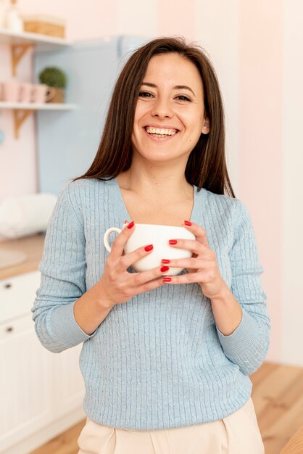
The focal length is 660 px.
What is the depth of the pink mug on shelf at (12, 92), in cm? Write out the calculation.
Edge pixels: (11, 80), (11, 102)
True size ≈ 9.8 cm
Size in the image = 102 − 80 = 22 px
Depth = focal length × true size / size in the image = 660 × 9.8 / 22 = 294.0 cm
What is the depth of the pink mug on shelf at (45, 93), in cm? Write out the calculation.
Edge pixels: (32, 93), (55, 93)
True size ≈ 11.0 cm
Size in the image = 55 − 32 = 23 px
Depth = focal length × true size / size in the image = 660 × 11.0 / 23 = 315.7 cm
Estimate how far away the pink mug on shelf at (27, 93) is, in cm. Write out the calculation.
Edge pixels: (27, 82), (25, 102)
True size ≈ 9.2 cm
Size in the image = √((27 − 25)² + (102 − 82)²) = 20 px
Depth = focal length × true size / size in the image = 660 × 9.2 / 20 = 303.6 cm
